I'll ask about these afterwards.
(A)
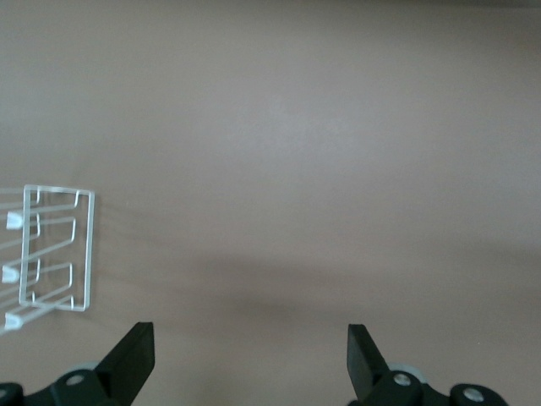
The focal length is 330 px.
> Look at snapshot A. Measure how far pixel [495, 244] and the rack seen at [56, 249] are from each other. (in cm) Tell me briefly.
Around 81.4 cm, point to point.
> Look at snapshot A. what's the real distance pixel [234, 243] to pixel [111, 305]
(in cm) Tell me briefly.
roughly 27.2 cm
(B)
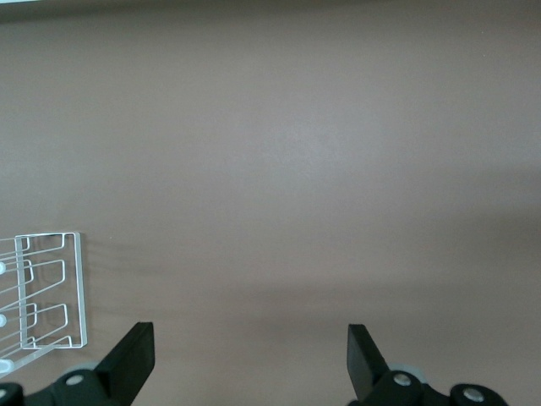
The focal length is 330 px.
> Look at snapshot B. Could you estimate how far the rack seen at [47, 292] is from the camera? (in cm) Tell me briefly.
It's roughly 65.0 cm from the lens.
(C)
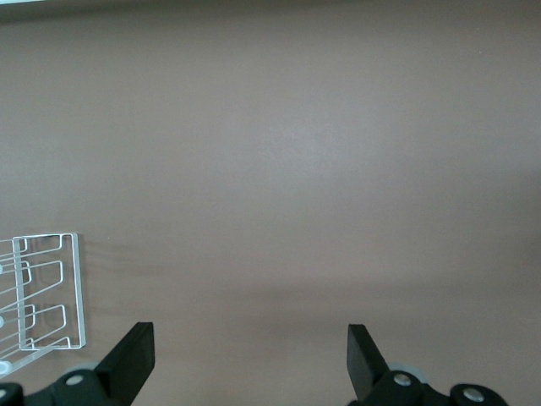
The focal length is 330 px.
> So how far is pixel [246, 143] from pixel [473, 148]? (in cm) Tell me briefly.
Close to 39.2 cm.
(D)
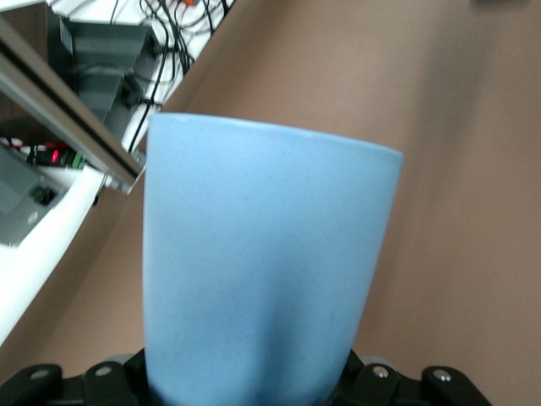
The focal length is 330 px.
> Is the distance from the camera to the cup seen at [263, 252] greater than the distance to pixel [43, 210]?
No.
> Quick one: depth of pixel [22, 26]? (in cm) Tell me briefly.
50.9 cm, roughly.
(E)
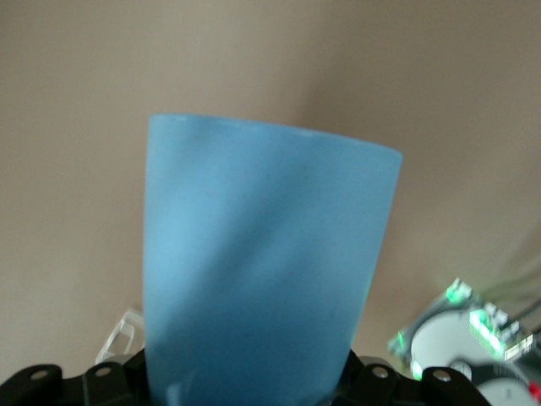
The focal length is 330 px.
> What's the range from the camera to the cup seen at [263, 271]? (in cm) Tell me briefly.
It's 8.9 cm away.
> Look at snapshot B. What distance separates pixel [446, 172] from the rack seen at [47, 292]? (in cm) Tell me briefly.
Approximately 78.9 cm.
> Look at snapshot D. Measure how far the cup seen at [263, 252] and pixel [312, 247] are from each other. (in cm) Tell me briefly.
Just about 1.3 cm.
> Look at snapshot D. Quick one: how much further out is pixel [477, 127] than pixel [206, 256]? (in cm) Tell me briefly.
Just about 44.7 cm.
